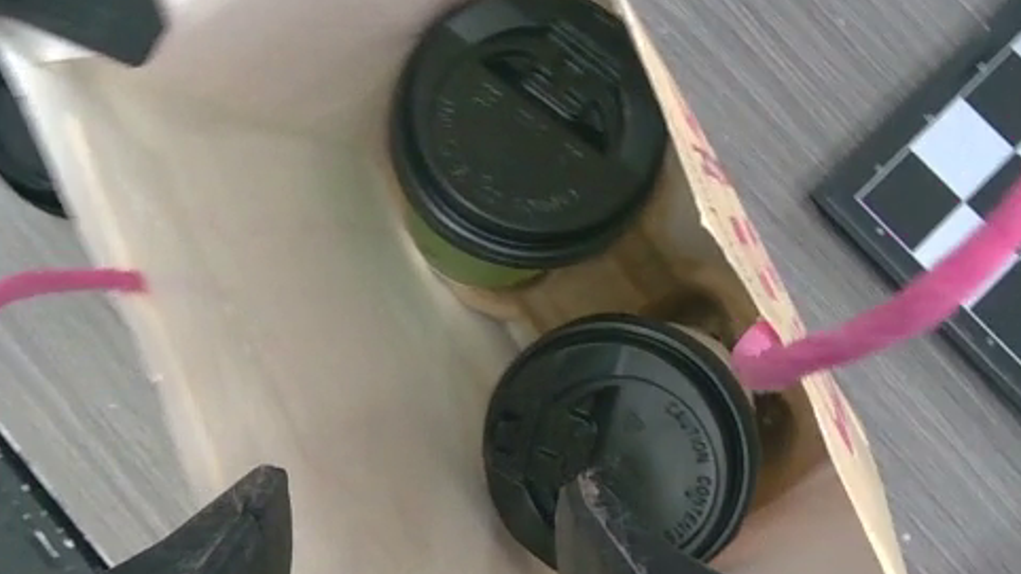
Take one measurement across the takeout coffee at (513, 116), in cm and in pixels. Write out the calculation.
Physical size ≈ 8.0 cm
Endpoints: (471, 3), (569, 262)
Size in the image = √((569 − 471)² + (262 − 3)²) = 277 px
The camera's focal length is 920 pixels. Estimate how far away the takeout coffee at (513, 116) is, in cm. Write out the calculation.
Depth = focal length × physical size / size in the image = 920 × 8.0 / 277 = 26.6 cm
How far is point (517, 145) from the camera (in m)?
0.266
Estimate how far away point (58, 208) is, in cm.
40.6
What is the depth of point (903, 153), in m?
0.422
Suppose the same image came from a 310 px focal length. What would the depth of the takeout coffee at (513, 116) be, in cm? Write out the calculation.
Depth = focal length × physical size / size in the image = 310 × 8.0 / 277 = 9.0 cm
